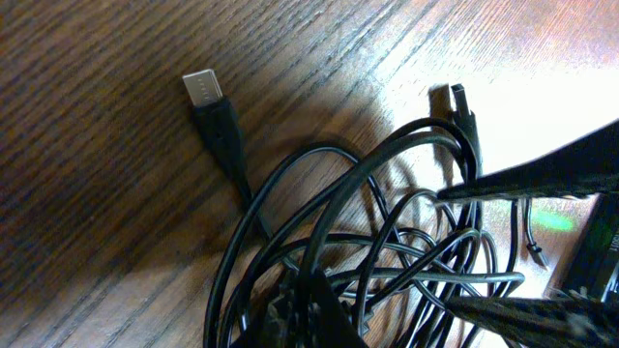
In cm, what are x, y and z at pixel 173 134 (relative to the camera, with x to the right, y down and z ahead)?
(-3.7, -1.1, 8.4)

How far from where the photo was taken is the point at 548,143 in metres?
0.228

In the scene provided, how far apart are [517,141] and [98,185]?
224mm

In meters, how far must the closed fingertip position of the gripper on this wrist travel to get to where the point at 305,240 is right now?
0.017

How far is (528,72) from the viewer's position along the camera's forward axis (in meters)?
0.192

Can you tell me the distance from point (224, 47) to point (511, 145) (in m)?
0.185

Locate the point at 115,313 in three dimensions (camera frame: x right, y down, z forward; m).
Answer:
(-0.052, 0.037, 0.083)

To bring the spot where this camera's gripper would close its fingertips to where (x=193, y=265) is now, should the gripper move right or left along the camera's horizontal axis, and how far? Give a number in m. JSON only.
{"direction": "left", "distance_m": 0.034}

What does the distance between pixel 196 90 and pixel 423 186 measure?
0.363ft

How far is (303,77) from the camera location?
4.08 inches

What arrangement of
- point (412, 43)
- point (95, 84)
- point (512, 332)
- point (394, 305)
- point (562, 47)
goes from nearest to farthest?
1. point (95, 84)
2. point (512, 332)
3. point (412, 43)
4. point (394, 305)
5. point (562, 47)

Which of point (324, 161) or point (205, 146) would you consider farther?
point (324, 161)

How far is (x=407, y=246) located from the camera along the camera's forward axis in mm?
137

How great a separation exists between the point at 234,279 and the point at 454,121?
124 mm

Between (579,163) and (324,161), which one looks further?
(324,161)

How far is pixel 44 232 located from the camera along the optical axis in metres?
0.072

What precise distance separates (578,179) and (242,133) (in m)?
0.095

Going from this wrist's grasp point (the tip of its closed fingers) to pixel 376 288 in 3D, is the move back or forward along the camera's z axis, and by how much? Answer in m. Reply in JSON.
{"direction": "forward", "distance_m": 0.044}

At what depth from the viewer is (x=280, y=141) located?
0.103m

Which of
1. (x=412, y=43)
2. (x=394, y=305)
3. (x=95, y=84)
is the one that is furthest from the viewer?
(x=394, y=305)

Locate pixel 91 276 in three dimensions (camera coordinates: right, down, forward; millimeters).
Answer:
(-56, 26, 79)

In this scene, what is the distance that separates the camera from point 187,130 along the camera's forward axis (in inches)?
3.37

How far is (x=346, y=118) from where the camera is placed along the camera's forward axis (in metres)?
0.117

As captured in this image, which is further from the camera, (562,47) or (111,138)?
(562,47)

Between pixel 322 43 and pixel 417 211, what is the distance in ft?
0.298

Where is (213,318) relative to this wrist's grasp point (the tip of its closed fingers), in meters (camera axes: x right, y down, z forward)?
(-0.029, 0.011, 0.001)

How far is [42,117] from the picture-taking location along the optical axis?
6.8 centimetres
